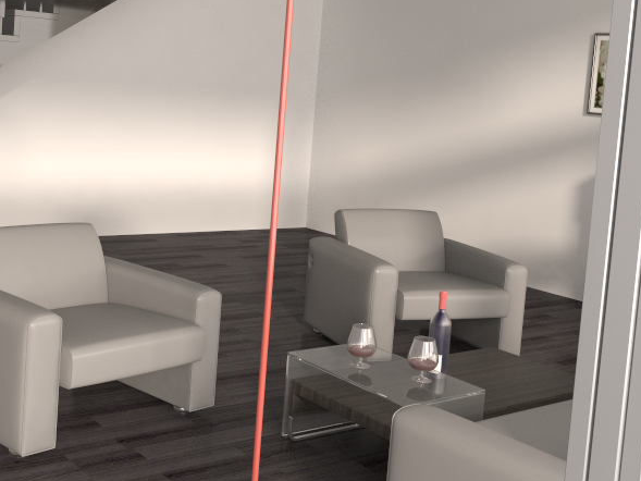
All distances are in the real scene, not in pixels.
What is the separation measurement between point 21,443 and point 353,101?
19.6 ft

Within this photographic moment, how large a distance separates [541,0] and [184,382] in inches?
180

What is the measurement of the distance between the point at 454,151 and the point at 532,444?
5251 millimetres

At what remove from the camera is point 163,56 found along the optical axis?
8191mm

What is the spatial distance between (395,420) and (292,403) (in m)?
1.18

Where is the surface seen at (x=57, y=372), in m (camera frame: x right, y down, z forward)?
(-0.95, 0.47, 3.49)

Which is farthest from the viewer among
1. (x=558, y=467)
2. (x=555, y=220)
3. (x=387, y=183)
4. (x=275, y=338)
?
(x=387, y=183)

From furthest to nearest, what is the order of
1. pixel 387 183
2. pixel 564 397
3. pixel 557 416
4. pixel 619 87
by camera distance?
pixel 387 183, pixel 564 397, pixel 557 416, pixel 619 87

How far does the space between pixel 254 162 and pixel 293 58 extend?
3.51 ft

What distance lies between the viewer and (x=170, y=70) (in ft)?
27.1

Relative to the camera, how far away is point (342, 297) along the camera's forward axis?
5.19 m

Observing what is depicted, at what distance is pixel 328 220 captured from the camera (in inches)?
365

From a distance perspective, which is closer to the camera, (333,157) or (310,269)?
(310,269)

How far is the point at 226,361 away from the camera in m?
4.89

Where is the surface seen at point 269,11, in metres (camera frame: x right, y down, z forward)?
(-0.47, -2.12, 8.80)

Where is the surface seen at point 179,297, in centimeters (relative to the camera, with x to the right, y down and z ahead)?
(-59, 24, 404)

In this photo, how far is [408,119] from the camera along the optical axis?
837 cm

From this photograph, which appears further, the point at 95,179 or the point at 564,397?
the point at 95,179

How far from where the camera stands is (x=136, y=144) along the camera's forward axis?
26.8 ft

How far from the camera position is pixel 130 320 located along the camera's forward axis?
3896 mm

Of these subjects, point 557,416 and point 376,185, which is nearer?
point 557,416

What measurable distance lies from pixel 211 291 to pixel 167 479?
85cm

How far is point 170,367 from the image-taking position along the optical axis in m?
3.82
